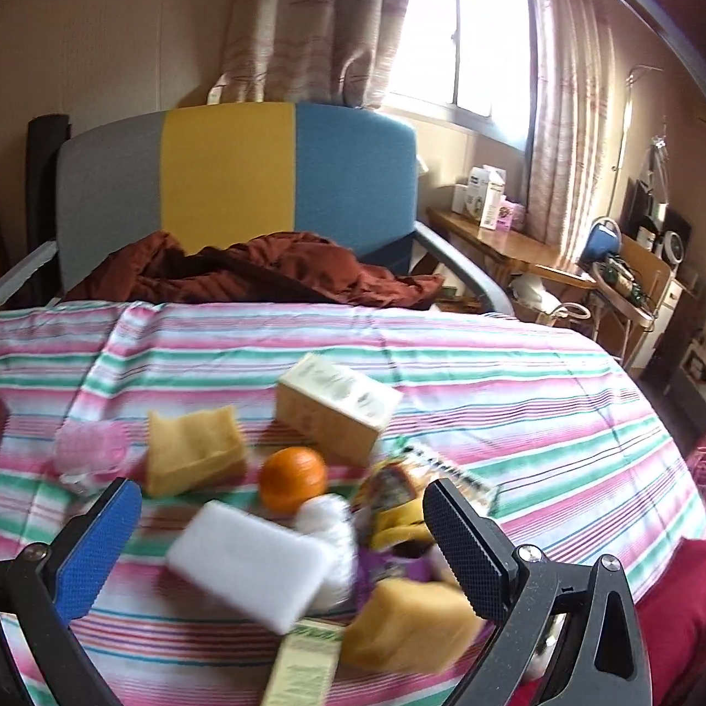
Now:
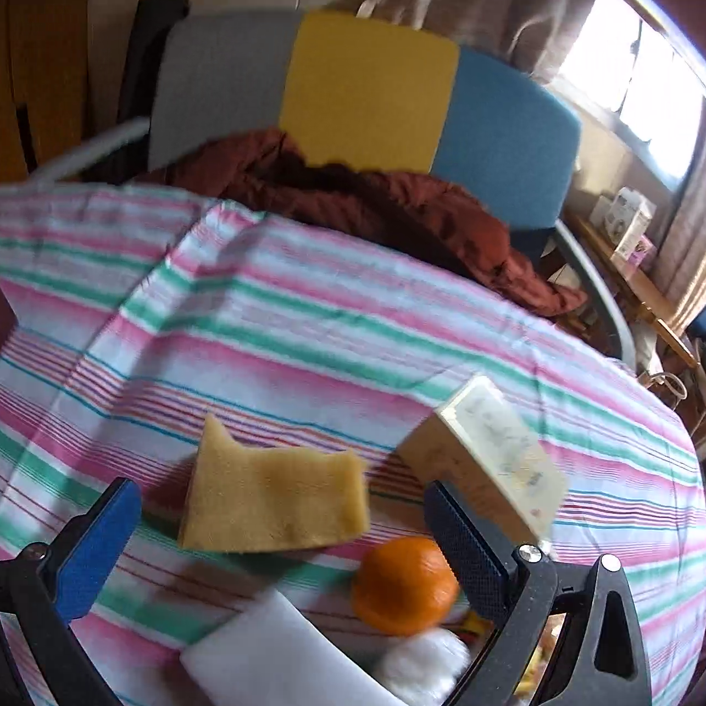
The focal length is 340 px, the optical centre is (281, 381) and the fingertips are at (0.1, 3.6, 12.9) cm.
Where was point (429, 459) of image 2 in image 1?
[293, 414]
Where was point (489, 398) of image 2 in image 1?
[319, 363]
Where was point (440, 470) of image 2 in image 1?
[301, 416]
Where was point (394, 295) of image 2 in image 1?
[261, 331]
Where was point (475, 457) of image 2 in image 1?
[313, 398]
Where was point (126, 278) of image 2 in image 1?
[80, 368]
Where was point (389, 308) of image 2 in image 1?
[259, 339]
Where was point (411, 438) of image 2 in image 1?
[278, 406]
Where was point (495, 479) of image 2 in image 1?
[330, 404]
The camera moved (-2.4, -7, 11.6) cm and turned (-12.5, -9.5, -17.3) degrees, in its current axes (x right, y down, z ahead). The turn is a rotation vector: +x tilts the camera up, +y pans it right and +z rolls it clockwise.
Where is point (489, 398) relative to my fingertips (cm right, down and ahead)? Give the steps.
In image 1: (319, 363)
Lens distortion: too large to triangulate
Depth ~ 16.8 cm
Right of the camera ~ 11.9 cm
Down from the camera ~ 1.0 cm
Offset = (right, down, depth) - fingertips = (11.9, 1.0, 16.8) - (0.1, 3.6, 12.9) = (11.8, -2.6, 3.9) cm
Between the fingers? no
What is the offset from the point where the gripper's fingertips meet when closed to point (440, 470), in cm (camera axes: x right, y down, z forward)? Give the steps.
In image 1: (301, 416)
Lens distortion: too large to triangulate
Depth ~ 16.9 cm
Right of the camera ~ 8.9 cm
Down from the camera ~ 4.9 cm
Offset = (right, down, depth) - fingertips = (8.9, 4.9, 16.9) - (0.1, 3.6, 12.9) = (8.8, 1.3, 4.0) cm
Between the fingers? no
